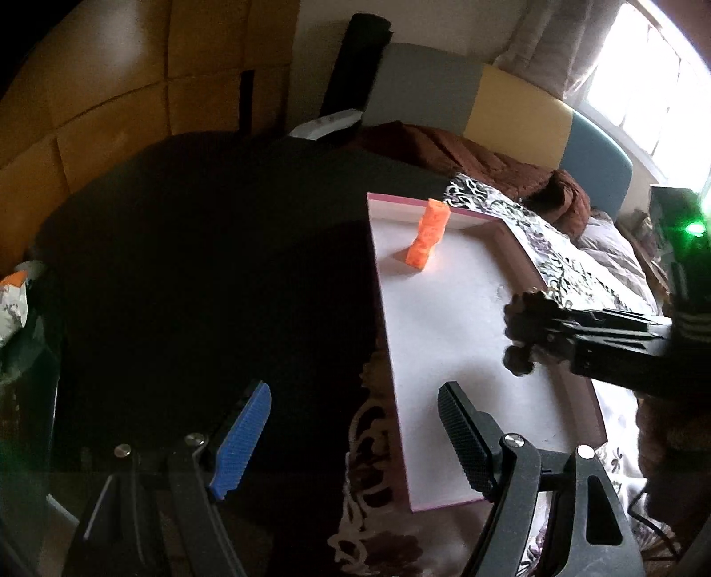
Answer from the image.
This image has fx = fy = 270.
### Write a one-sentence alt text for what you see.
A bright orange object sits in a shallow white tray beside a large dark surface, with black robot parts in view and a window behind.

### is the dark table seen at (200,266) nearer to camera compared to the point seen at (511,102)
Yes.

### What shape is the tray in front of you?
Rectangular and shallow

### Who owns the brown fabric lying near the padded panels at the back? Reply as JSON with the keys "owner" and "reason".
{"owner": null, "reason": "I can't tell who owns it from a photo"}

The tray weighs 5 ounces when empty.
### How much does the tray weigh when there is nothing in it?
5 ounces

### What's the 3D distance pixel (245,515) to the dark table seen at (200,266), in millimetres? Leave out the unit.
206

